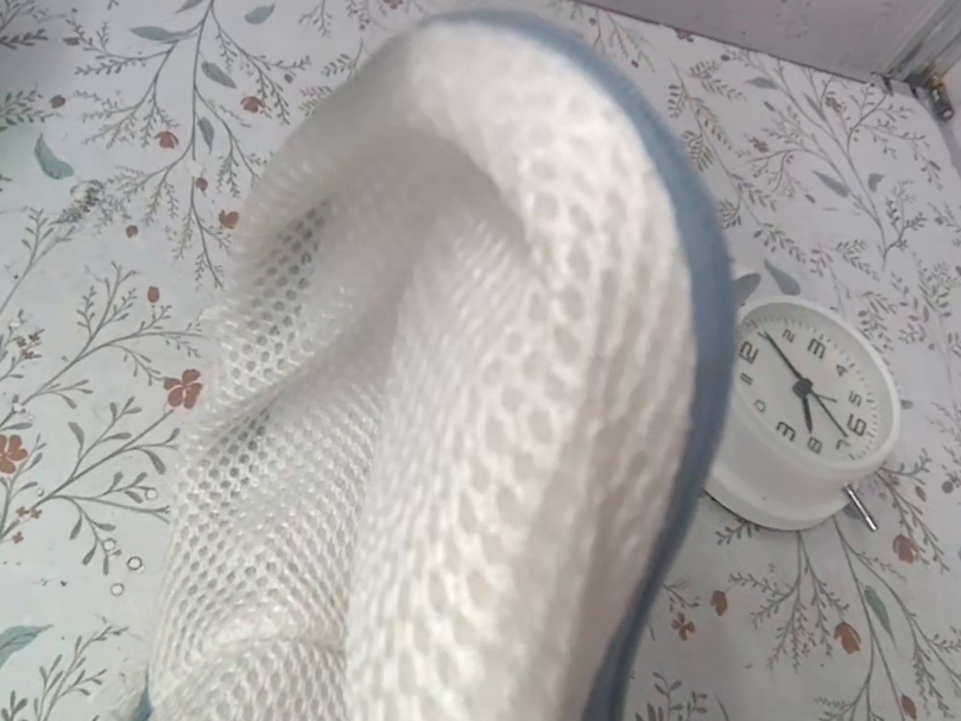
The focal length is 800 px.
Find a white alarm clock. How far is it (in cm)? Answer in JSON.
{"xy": [815, 392], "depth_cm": 42.5}
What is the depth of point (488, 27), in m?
0.10
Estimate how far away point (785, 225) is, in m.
0.55
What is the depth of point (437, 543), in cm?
8.9
